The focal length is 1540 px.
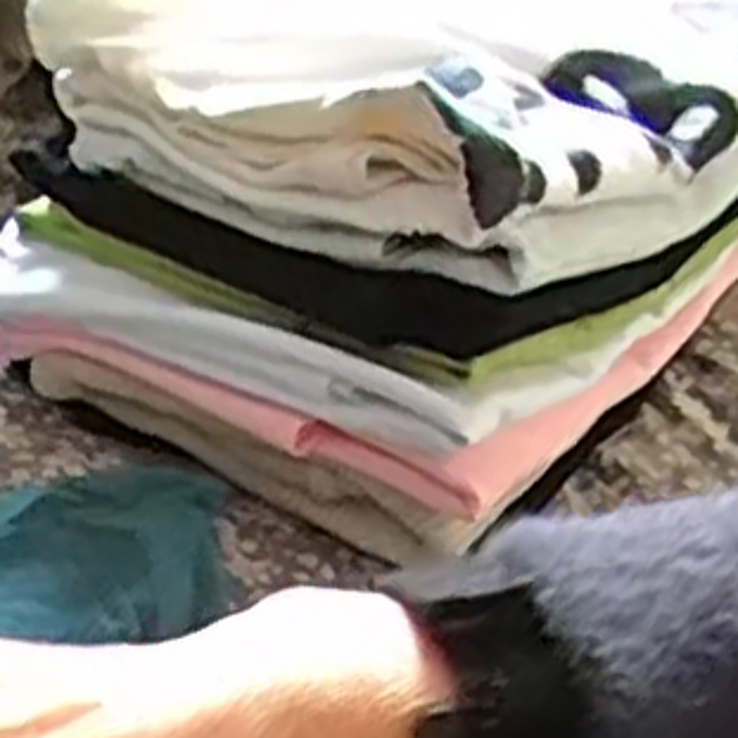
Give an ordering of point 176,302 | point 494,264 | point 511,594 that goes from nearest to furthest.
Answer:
point 511,594
point 494,264
point 176,302

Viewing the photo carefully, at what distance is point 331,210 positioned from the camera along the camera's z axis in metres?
0.481

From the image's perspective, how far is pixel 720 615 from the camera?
0.838 ft

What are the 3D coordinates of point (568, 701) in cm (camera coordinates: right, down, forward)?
(3.2, 5.3, 24.5)

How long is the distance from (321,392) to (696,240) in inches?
6.02

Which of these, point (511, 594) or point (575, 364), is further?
point (575, 364)

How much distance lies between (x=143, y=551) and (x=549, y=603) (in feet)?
0.761

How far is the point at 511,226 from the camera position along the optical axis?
455 mm

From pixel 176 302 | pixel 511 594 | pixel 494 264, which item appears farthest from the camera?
pixel 176 302

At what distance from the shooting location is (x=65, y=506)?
1.575 ft

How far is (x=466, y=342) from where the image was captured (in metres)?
0.490

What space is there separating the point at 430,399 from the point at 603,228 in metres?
0.082

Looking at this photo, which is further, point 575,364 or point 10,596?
point 575,364

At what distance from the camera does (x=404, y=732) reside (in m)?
0.245

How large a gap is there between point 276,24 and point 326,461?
16.9cm

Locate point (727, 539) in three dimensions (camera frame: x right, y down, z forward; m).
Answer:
(0.061, 0.029, 0.269)

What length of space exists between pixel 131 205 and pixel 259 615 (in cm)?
28.5

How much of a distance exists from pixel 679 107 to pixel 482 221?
0.118 m

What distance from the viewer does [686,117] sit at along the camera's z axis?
0.530 metres

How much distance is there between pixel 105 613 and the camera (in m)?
0.451

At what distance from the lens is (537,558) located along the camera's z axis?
26.7 cm

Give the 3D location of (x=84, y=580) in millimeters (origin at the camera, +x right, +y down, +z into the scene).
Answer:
(-86, 64, 459)

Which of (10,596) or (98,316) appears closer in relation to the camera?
(10,596)
